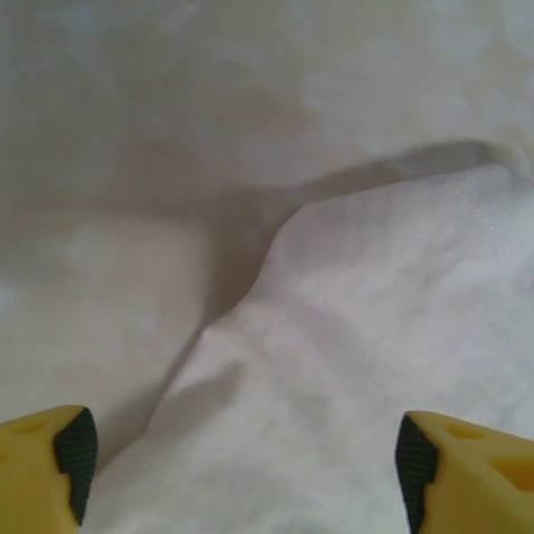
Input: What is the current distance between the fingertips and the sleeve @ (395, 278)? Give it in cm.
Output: 8.2cm
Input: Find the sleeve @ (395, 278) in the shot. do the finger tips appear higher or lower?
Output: lower
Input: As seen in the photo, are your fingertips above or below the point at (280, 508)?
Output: above
